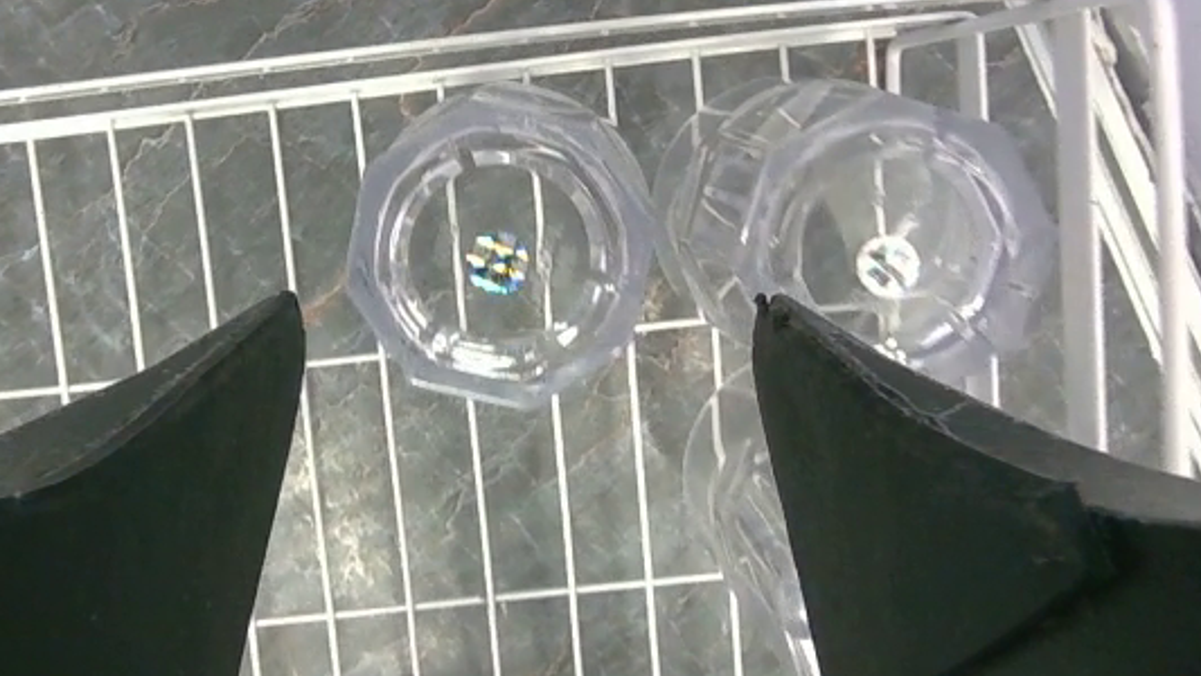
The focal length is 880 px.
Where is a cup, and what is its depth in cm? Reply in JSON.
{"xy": [494, 267], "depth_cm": 18.9}
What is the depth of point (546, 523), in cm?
33.1
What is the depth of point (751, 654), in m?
0.335
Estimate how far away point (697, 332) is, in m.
0.323
